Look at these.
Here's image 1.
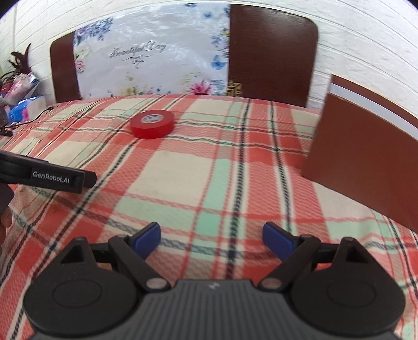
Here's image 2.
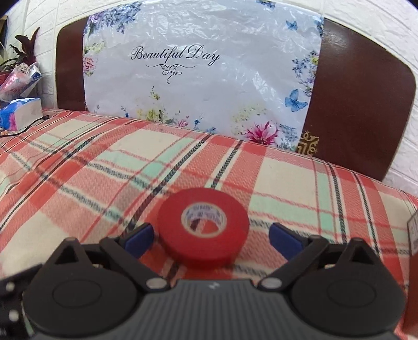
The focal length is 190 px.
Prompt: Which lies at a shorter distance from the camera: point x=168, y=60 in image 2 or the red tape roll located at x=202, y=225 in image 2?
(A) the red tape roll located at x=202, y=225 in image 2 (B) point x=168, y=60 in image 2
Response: (A)

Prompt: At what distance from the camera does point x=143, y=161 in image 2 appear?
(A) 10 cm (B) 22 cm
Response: (B)

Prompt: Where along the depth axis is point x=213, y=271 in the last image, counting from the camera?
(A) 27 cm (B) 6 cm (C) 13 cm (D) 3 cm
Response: (C)

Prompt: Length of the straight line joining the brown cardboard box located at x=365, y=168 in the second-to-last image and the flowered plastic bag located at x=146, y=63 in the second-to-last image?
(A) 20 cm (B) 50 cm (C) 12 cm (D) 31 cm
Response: (B)

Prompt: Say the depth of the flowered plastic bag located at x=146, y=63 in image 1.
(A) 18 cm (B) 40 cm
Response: (B)

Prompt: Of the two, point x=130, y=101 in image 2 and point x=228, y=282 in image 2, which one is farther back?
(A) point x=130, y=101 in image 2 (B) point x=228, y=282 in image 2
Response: (A)

